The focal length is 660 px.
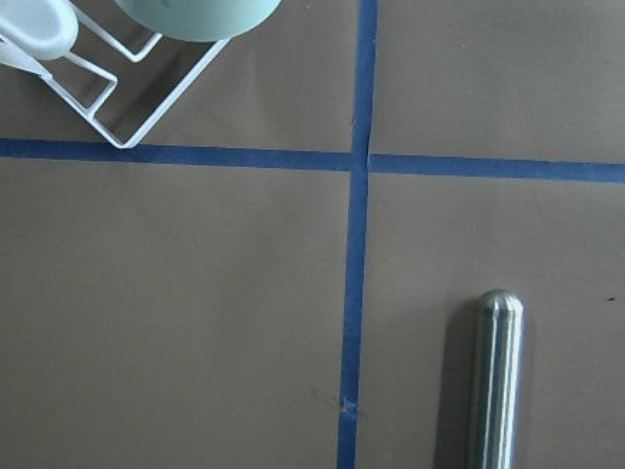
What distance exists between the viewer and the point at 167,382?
365 millimetres

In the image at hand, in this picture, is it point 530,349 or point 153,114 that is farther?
point 530,349

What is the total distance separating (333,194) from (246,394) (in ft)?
0.393

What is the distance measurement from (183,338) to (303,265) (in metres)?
0.077

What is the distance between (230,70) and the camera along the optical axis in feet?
1.135

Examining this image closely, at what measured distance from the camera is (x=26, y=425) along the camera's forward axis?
36.7 cm

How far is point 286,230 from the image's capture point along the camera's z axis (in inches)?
14.02

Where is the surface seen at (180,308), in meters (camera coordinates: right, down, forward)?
(-0.072, 0.040, 0.360)

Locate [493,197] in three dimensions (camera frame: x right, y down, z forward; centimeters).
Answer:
(9.5, -2.0, 35.5)

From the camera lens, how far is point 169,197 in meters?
0.353

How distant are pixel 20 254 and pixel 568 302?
11.69 inches

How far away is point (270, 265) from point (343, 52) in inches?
4.71

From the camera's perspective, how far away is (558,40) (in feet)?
1.134

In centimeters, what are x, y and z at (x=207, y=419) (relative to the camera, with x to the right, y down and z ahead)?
(-5.8, 10.3, 36.8)

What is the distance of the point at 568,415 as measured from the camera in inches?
14.54

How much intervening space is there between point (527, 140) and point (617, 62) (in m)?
0.060

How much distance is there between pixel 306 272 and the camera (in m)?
0.359

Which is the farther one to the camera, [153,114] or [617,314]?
[617,314]

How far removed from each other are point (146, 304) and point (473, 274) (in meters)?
0.177

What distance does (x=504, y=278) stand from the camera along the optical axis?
1.182 ft
